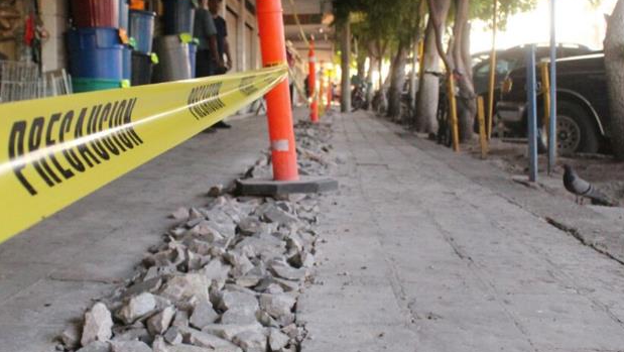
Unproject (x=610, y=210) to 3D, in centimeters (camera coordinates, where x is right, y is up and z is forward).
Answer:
(213, -24, 502)

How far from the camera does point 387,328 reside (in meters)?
2.44

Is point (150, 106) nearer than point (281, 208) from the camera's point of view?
Yes

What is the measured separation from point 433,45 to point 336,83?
4112cm

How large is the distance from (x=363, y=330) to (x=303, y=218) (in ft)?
5.97

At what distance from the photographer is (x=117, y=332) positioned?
2.33 meters

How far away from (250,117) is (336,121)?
2490 millimetres

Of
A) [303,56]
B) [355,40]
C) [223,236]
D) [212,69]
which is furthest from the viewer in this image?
[303,56]

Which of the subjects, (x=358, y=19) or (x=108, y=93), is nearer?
(x=108, y=93)

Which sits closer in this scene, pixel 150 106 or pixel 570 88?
pixel 150 106

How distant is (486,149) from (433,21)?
438 centimetres

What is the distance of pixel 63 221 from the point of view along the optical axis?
13.0 ft

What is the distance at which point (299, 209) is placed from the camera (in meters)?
4.42

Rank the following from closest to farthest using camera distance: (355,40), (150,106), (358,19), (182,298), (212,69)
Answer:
1. (150,106)
2. (182,298)
3. (212,69)
4. (358,19)
5. (355,40)

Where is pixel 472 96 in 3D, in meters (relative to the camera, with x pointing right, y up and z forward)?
(2.65, 1.32, 11.47)

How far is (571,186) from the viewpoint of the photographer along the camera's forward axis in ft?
19.5

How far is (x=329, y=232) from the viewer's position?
3917 mm

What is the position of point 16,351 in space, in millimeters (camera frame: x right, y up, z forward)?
(-912, -541, 2132)

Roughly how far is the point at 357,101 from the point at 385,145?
25.1 m

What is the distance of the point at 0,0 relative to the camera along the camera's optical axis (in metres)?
7.56

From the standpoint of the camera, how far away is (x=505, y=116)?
1072 cm

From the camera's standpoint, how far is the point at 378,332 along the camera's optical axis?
2.39 meters

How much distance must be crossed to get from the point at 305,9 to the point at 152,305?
30.6 meters
